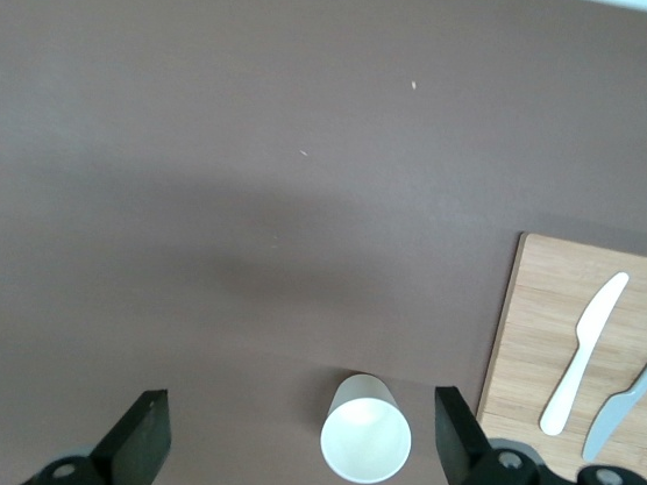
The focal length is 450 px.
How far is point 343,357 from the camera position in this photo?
0.462m

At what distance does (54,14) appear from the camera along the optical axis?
446 mm

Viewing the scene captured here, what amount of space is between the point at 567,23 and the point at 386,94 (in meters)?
0.186

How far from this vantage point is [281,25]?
43.6 centimetres

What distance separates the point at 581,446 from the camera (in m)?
0.442

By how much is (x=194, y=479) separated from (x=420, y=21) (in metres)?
0.523

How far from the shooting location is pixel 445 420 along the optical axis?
5.25 inches

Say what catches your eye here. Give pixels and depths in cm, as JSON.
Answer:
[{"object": "white knife", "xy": [584, 351], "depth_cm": 43.1}, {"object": "wooden board", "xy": [552, 299], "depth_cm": 43.1}, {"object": "grey knife", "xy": [644, 385], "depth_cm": 43.0}]

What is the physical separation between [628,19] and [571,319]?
0.966 feet

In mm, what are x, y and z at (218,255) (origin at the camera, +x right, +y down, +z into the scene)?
(-107, 13, 459)

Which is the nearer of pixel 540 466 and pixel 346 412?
pixel 540 466

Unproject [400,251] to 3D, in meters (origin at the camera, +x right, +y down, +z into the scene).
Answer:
(0.077, 0.009, 0.450)

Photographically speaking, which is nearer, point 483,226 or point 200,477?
point 483,226

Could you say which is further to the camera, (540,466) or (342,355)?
(342,355)

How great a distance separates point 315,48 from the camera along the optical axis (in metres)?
0.436

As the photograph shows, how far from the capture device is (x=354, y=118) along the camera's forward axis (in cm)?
44.0

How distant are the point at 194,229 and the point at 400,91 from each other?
0.247 metres

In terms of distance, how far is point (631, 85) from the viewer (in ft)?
1.390
